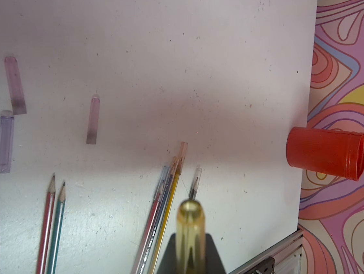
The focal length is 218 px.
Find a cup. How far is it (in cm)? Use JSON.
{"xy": [326, 154], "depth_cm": 50.7}
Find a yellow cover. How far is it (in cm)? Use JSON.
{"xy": [190, 218], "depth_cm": 7.8}
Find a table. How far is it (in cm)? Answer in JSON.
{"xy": [146, 16], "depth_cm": 28.0}
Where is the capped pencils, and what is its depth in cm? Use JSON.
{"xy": [160, 202], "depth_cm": 31.0}
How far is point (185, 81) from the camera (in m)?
0.33
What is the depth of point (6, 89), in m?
0.19
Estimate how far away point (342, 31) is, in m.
0.66
